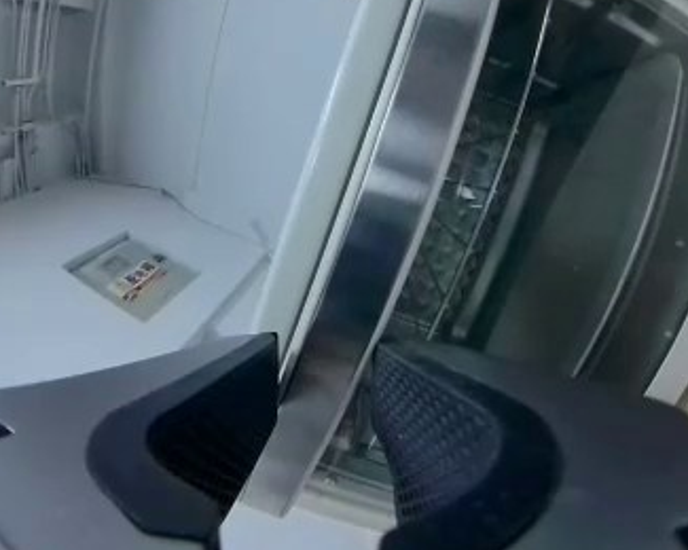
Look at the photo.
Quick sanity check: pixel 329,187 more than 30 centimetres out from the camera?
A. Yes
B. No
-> B
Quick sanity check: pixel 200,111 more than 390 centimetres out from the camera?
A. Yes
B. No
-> B
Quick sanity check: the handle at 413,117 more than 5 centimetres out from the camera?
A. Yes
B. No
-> A
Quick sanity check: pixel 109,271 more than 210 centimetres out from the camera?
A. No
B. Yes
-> A
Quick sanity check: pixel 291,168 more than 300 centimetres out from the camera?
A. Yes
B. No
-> B
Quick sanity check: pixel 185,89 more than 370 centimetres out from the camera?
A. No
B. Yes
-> A
